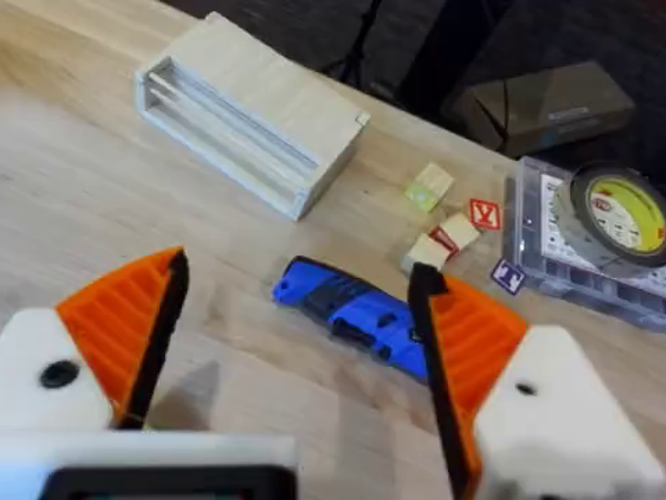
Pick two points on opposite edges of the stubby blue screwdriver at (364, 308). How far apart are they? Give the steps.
True size: about 4.9 cm
Opposite edges: (347, 341), (376, 287)
Apparent size = sqrt((376 - 347)^2 + (341 - 287)^2) = 61 px
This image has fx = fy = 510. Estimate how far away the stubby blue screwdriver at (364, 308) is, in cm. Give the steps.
Depth = focal length * true size / apparent size = 510 * 4.9 / 61 = 41.0 cm
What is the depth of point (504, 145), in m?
1.717
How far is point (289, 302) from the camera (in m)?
0.406
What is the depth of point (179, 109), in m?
0.476
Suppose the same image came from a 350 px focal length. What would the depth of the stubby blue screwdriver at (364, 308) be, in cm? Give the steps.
Depth = focal length * true size / apparent size = 350 * 4.9 / 61 = 28.1 cm
